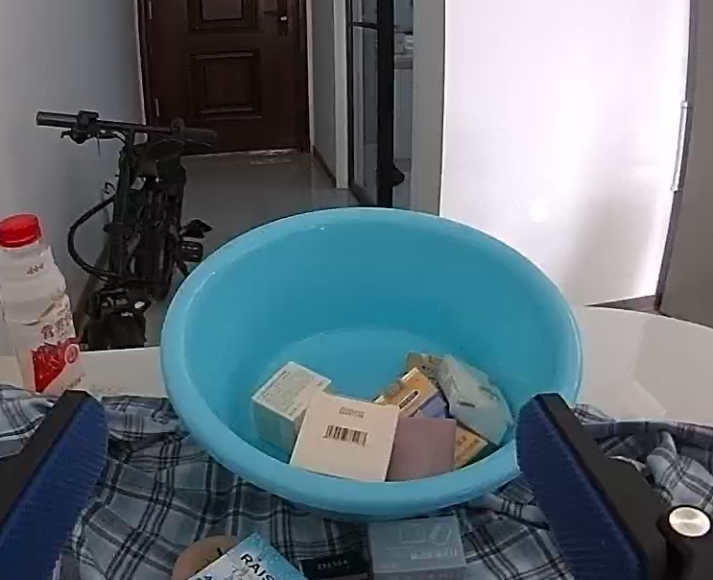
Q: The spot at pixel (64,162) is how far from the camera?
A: ~6.6 feet
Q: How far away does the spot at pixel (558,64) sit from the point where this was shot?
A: ~5.5 feet
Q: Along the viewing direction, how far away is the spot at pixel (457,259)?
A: ~1.7 feet
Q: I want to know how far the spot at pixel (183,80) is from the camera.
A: ~12.9 feet
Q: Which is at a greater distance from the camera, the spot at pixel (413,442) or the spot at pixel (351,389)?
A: the spot at pixel (351,389)
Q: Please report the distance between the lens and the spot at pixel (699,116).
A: ~5.7 feet
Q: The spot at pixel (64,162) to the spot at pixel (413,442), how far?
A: ~6.7 feet
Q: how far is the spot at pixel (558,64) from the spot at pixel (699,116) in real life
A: ~1.9 feet
